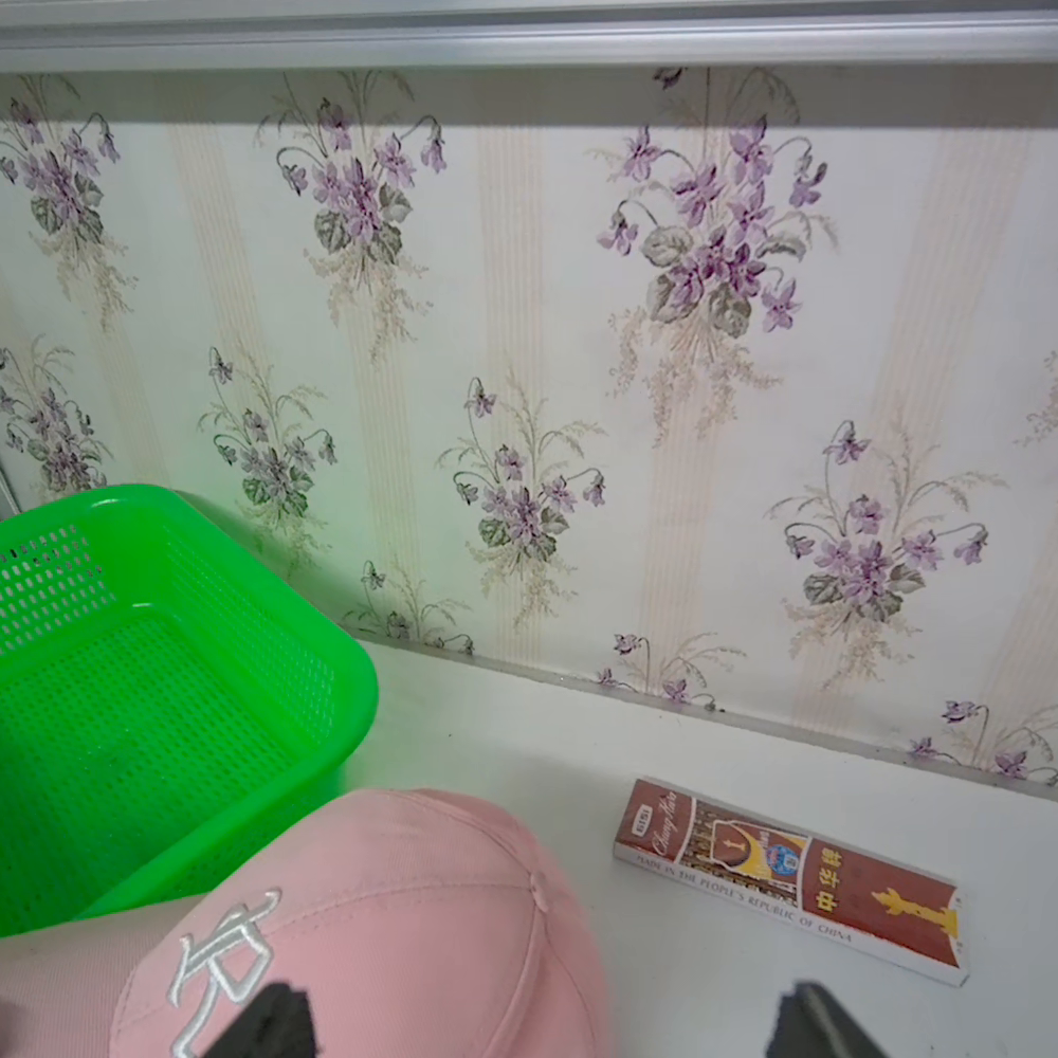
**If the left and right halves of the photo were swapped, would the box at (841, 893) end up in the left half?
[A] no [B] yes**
B

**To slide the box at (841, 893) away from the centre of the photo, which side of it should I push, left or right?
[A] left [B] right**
A

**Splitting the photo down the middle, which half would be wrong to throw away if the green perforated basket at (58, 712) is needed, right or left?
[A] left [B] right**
A

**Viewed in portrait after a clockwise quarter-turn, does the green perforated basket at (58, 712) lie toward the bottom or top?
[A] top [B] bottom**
A

